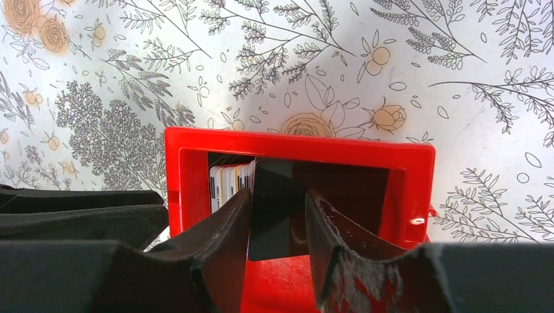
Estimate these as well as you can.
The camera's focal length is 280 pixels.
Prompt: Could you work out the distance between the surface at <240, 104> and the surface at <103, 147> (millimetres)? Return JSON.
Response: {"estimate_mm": 140}

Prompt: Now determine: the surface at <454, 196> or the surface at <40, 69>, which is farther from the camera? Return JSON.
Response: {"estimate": "surface at <40, 69>"}

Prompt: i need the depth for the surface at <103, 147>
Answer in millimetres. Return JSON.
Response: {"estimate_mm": 250}

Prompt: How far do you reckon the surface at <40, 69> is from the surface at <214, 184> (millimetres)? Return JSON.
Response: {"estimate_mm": 230}

